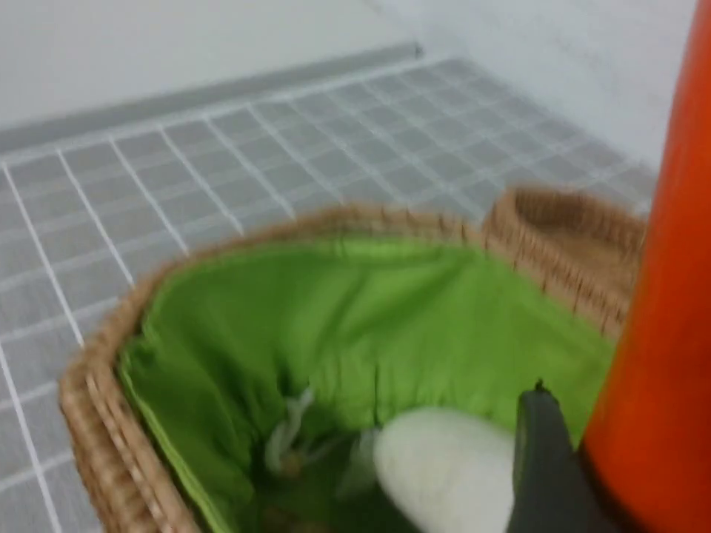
Depth estimate for point (15, 414), please. Measure in millimetres. 383 mm.
Which is the more distant of point (704, 292) and point (100, 317)? Point (100, 317).
What distance separates point (325, 103) from the camera in millimetres? 686 mm.
How far away does point (406, 29) sit from the point where this was shot in millimetres? 827 mm.
Need depth of point (152, 101) from the camera. Measure in millimetres. 677 mm.
